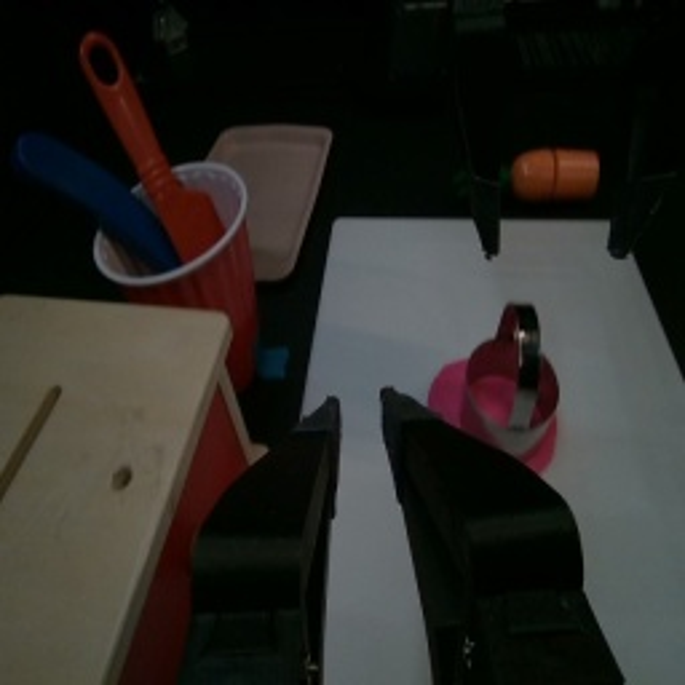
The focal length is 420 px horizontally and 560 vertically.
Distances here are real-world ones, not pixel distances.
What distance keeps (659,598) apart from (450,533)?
0.738 ft

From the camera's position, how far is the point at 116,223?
0.251m

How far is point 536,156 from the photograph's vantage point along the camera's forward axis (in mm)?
391

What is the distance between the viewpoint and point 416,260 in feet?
1.250

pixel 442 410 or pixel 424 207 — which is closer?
pixel 442 410

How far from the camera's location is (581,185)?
1.270 feet

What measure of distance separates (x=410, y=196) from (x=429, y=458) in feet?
1.217

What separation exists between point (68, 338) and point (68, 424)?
4.3cm

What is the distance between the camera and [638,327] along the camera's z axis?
0.323 meters

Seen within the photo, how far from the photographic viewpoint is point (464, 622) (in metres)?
0.077

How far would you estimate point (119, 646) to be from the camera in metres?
0.138

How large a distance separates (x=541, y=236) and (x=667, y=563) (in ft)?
0.741

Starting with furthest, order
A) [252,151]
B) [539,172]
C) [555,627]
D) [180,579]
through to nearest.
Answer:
[252,151] > [539,172] > [180,579] > [555,627]

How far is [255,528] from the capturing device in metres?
0.076

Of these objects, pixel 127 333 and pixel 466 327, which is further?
pixel 466 327

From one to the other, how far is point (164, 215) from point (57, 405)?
4.81 inches

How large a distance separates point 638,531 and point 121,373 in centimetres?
29.3

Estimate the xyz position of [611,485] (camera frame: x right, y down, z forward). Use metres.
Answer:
(0.168, 0.065, 0.261)

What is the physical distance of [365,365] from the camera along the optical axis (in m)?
0.325

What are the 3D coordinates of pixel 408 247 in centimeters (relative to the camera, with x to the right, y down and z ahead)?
(5.8, -7.1, 39.1)

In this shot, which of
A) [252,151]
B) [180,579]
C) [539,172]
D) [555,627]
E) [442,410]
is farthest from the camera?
[252,151]

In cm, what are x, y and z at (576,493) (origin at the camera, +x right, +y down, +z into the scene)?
(14.5, 6.8, 25.9)

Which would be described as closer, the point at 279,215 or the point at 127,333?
the point at 127,333
